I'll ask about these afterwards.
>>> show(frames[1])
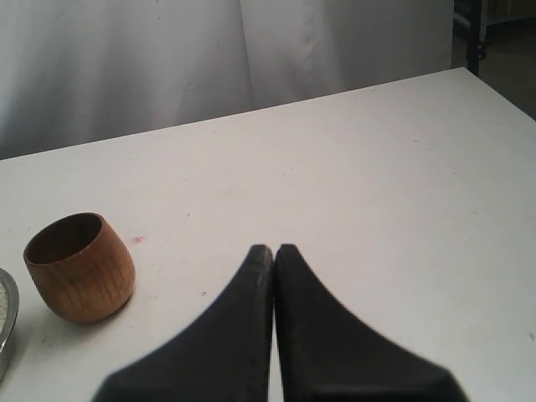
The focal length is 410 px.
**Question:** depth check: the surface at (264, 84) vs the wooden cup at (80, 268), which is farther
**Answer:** It would be the surface at (264, 84).

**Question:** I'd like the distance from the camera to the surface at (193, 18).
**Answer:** I'd say 31.9 inches.

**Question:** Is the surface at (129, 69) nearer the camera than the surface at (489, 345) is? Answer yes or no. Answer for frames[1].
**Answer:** no

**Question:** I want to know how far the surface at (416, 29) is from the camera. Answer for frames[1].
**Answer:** Depth: 32.7 inches.

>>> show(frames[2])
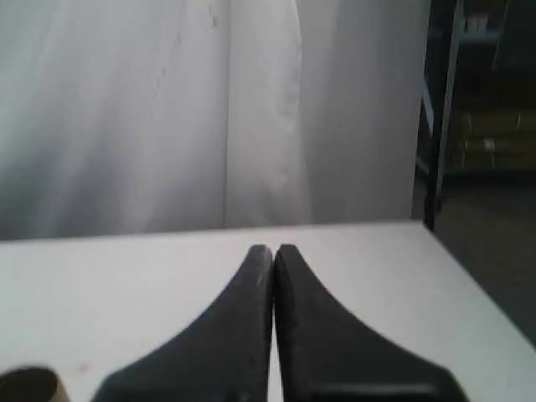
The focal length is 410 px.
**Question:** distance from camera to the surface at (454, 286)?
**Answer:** About 21.6 inches from the camera.

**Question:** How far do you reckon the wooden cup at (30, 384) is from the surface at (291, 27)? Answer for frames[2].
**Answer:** About 26.0 inches.

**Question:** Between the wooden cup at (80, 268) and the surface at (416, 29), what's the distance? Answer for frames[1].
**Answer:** 30.3 inches or so.

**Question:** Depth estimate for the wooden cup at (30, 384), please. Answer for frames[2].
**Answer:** About 12.5 inches.

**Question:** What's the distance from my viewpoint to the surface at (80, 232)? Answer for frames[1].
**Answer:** It's roughly 14.7 inches from the lens.

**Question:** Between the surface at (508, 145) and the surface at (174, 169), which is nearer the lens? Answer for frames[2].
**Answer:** Pretty sure it's the surface at (174, 169).

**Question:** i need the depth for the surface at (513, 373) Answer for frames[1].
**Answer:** 10.5 inches, roughly.

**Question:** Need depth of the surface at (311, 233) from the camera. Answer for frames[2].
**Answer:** It's roughly 28.0 inches from the lens.

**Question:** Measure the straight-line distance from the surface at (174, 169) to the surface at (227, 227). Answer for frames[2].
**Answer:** About 6.9 inches, straight-line.

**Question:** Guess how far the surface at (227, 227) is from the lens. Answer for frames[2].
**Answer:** About 36.8 inches from the camera.

